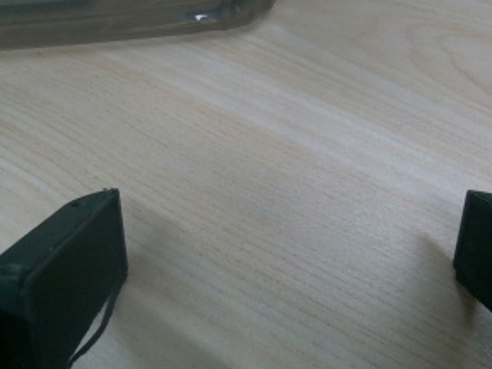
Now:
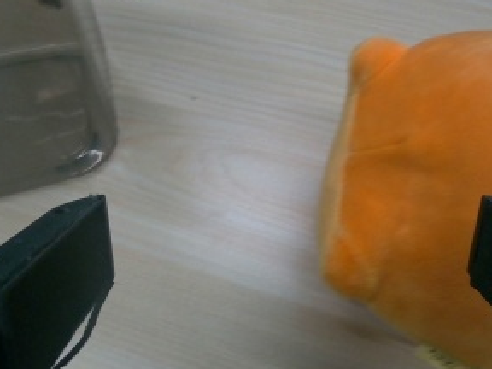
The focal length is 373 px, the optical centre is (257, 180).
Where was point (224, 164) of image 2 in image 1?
[446, 48]
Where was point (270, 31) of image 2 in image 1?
out of view
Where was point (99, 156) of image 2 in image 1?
[249, 10]
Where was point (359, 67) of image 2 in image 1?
out of view
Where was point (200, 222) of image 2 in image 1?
[416, 126]
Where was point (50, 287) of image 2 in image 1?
on the gripper
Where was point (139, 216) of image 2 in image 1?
[313, 100]
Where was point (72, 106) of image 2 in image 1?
out of view
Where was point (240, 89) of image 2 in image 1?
out of view
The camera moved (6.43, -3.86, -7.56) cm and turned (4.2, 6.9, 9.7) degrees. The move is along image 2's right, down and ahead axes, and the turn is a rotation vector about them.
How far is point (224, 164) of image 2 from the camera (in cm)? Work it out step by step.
Match in image 1: (446, 48)
Lens distortion: small
Corrected for the turn = (446, 48) rotated by (-4.2, -6.9, -9.7) degrees = (368, 59)
Shift in x = 368 - 224 = 144 px
Pixels from centre = 368 - 257 = 111 px
Depth = (focal length * move right - pixels from centre * move ahead) / shift = (373 * 6.43 - 111 * (-7.56)) / 144 = (2398.39 - (-839.16)) / 144 = 3237.55 / 144 = 22.5 cm
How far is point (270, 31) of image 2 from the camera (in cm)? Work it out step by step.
Match in image 1: out of view, so can't triangulate
Estimated depth ~ 29.2 cm
